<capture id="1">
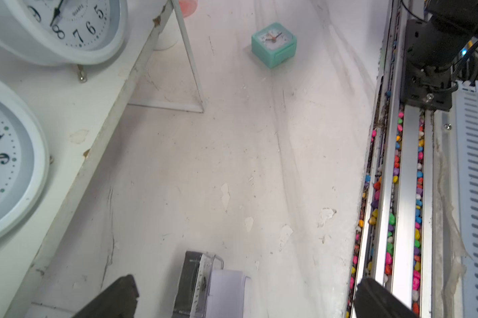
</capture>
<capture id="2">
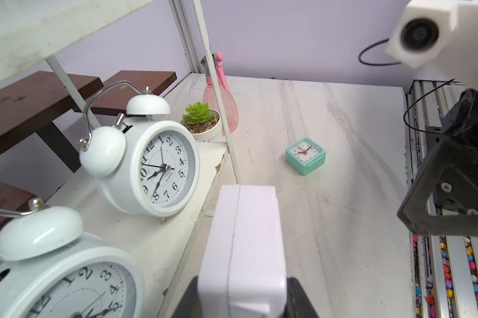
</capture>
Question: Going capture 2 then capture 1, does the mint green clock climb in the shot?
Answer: yes

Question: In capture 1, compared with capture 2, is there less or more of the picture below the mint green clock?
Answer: more

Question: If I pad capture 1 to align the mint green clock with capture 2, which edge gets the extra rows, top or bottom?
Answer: top

